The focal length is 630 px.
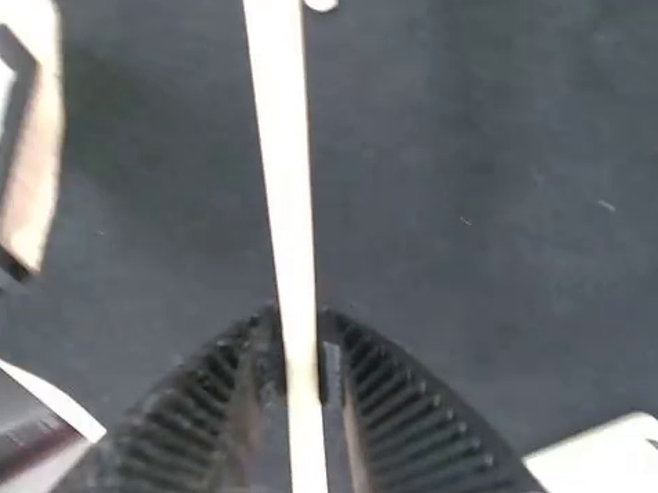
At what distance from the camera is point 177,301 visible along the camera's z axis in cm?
19.3

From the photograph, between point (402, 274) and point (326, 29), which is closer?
point (326, 29)

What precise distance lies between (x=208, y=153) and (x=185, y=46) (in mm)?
28

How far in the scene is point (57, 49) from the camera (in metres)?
0.158

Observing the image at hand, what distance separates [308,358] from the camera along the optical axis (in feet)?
0.418

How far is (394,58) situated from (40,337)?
13.7 cm

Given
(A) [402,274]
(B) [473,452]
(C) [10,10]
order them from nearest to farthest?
(B) [473,452], (C) [10,10], (A) [402,274]

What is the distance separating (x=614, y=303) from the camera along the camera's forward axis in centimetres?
19.4

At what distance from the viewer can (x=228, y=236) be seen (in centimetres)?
18.3

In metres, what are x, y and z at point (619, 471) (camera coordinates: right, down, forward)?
(0.105, 0.081, 0.227)

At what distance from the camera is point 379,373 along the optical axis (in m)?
0.113

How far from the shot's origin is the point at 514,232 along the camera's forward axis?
0.182 meters

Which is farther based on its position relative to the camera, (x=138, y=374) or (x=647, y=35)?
(x=138, y=374)

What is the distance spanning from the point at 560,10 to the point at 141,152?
0.373 ft

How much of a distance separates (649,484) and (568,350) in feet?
0.237

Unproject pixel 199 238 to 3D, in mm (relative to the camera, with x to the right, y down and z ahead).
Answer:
(-38, -2, 183)

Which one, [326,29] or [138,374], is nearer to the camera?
[326,29]

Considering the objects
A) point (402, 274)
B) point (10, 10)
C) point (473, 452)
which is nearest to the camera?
point (473, 452)

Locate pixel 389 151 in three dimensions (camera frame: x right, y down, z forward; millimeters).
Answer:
(16, -26, 170)

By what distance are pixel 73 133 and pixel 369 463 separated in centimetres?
12.2

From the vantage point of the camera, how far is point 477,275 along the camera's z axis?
0.189 metres

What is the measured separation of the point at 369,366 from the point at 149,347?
108 millimetres

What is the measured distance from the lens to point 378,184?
0.175m
